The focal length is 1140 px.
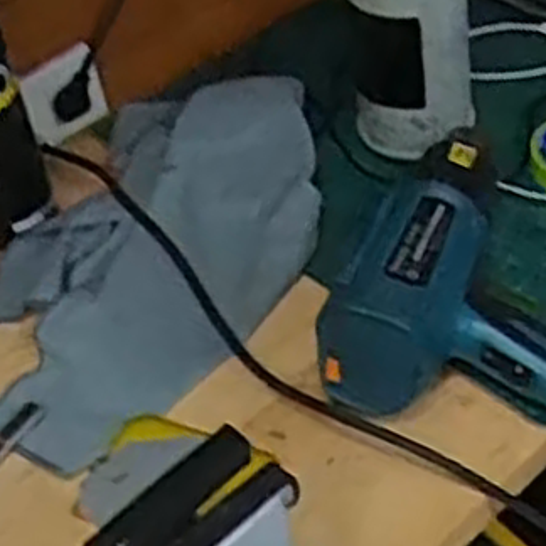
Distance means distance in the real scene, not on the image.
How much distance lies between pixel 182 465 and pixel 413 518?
0.611 feet

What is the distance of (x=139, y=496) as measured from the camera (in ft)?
1.519

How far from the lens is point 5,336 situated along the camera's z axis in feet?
2.425

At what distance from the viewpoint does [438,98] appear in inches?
30.66

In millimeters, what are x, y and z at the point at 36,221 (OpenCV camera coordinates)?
(-164, -36, 806)

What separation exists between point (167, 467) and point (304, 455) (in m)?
0.196

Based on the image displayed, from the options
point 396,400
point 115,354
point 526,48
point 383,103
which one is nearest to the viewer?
point 396,400

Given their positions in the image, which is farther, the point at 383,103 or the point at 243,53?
the point at 243,53

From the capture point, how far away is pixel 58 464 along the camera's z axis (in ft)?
2.190

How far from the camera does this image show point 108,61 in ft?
3.209

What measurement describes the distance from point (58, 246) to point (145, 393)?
154 millimetres

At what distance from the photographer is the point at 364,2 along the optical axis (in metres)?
0.741

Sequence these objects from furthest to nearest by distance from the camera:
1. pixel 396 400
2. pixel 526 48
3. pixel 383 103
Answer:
pixel 526 48 > pixel 383 103 > pixel 396 400

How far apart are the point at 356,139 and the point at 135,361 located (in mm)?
245

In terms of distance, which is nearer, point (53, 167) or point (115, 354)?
point (115, 354)

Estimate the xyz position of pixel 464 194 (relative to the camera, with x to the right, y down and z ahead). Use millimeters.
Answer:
(119, -49, 702)

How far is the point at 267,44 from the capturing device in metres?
0.936

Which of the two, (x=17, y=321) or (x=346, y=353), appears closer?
(x=346, y=353)

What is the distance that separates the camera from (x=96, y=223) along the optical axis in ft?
2.627

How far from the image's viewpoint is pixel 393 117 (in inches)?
31.44

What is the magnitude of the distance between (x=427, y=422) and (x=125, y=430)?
173 mm

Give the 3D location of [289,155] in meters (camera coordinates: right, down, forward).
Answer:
(0.011, -0.081, 0.784)
